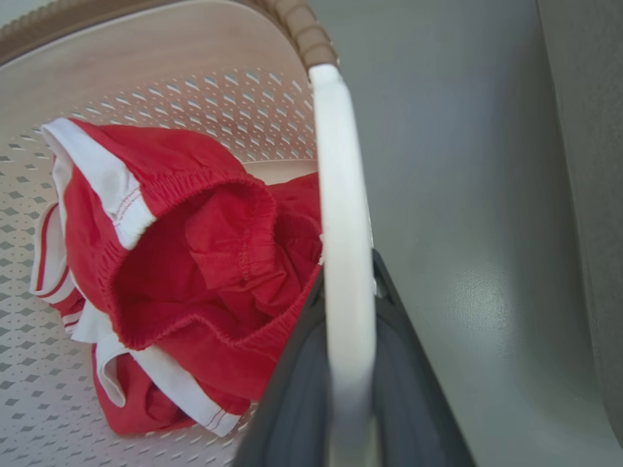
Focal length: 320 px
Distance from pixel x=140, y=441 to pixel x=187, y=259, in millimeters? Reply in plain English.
The real-world distance between pixel x=187, y=259 and pixel x=140, y=441 is approximately 126 millimeters.
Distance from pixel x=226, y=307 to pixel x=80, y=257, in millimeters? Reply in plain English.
The real-world distance between pixel x=80, y=257 and pixel x=226, y=307 is approximately 78 millimeters.
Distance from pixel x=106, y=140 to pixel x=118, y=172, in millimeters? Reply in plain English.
The real-world distance between pixel x=118, y=172 and pixel x=106, y=140 is approximately 19 millimeters.
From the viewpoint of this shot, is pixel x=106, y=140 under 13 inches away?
Yes
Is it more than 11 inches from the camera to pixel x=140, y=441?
No
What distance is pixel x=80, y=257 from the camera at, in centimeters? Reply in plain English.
Pixel x=80, y=257 is at a depth of 17.1 centimeters.
